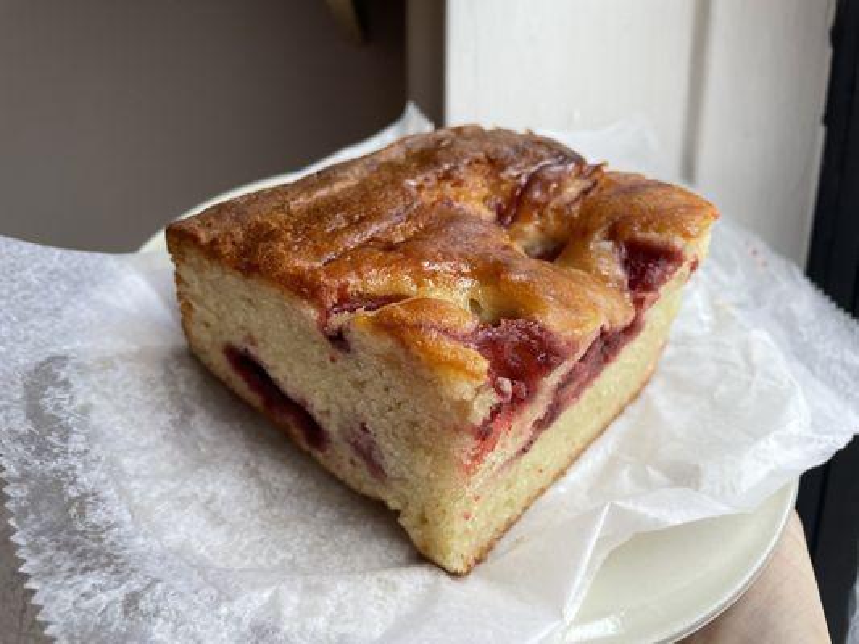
Prompt: What is the distance between the square cake piece at pixel (442, 316) and the golden brown cake crust at pixel (458, 237), measured point to point?
A) 27mm
B) 3mm
C) 7mm
D) 13mm
Response: A

Prompt: How far is it from the spot at pixel (397, 300) over to the red strawberry filling at pixel (276, 398)?
A) 41mm
B) 69mm
C) 117mm
Response: A

Prompt: Measure the straight-line distance from the spot at pixel (234, 522) to the spot at pixel (740, 95).
A) 334mm
B) 176mm
Response: B

